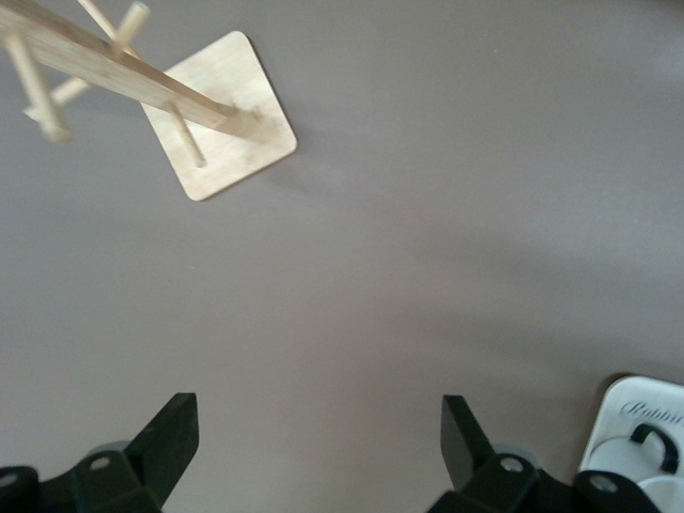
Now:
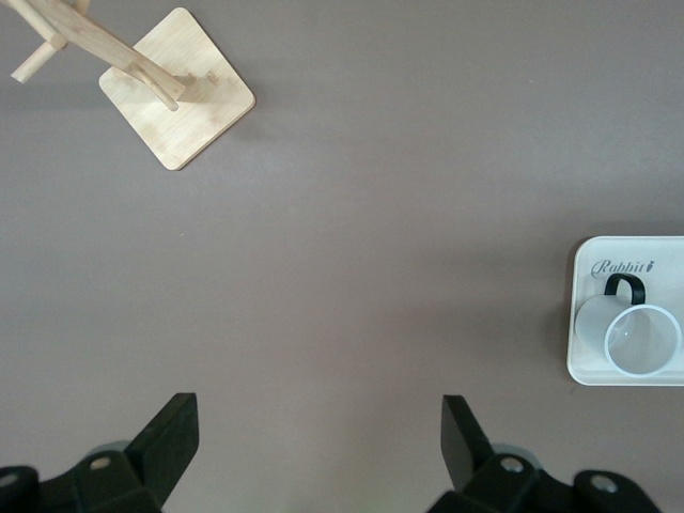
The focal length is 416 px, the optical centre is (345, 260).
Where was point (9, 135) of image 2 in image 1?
[37, 126]
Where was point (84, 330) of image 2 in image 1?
[73, 340]
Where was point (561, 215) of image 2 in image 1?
[602, 342]
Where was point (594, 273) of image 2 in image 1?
[624, 412]
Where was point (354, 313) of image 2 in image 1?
[352, 391]
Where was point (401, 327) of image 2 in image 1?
[399, 417]
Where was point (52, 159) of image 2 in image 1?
[75, 161]
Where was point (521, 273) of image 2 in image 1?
[542, 392]
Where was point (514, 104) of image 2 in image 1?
[579, 212]
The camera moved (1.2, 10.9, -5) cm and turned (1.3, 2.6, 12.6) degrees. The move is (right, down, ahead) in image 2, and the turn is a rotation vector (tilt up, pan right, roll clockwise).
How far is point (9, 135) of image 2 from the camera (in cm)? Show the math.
Match in image 1: (37, 126)
Lens distortion: small
Corrected for the turn = (37, 126) rotated by (-1.3, -2.6, -12.6) degrees = (-13, 206)
Parallax in y = 206 - 135 = 71 px
Pixels from centre = 206 - 260 = -54 px
Depth = (focal length * move down - pixels from centre * move ahead) / parallax = (416 * 10.9 - (-54) * (-5)) / 71 = (4534.4 - 270) / 71 = 4264.4 / 71 = 60.1 cm
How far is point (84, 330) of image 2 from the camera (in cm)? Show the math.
Match in image 1: (73, 340)
Lens distortion: small
Corrected for the turn = (73, 340) rotated by (-1.3, -2.6, -12.6) degrees = (70, 414)
Parallax in y = 414 - 330 = 84 px
Pixels from centre = 414 - 260 = 154 px
Depth = (focal length * move down - pixels from centre * move ahead) / parallax = (416 * 10.9 - 154 * (-5)) / 84 = (4534.4 - (-770)) / 84 = 5304.4 / 84 = 63.1 cm
